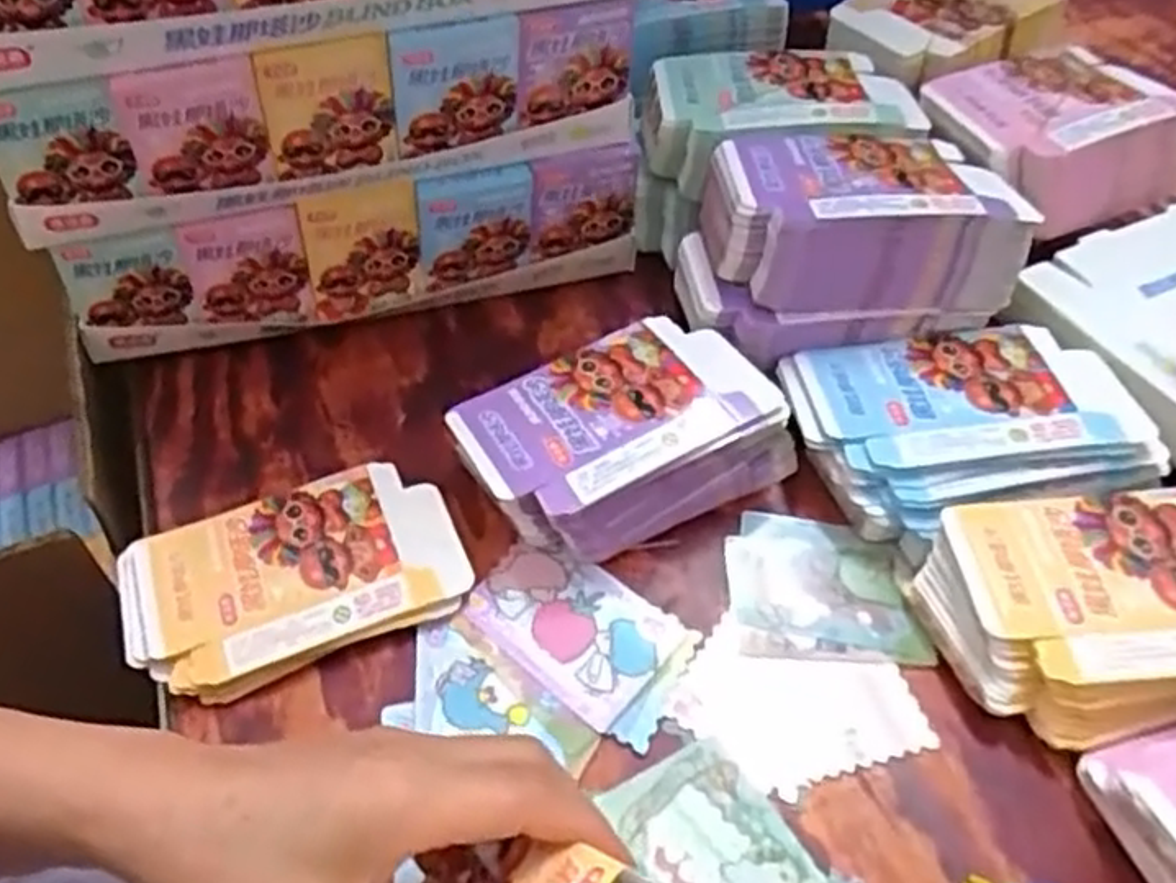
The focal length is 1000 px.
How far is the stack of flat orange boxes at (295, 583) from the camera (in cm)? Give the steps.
Edges: (123, 644), (457, 529)
Real size ≈ 16.9 cm
Size in pixels = √((457 - 123)² + (644 - 529)²) = 353 px
Depth = focal length · real size / size in pixels = 1000 · 16.9 / 353 = 47.9 cm
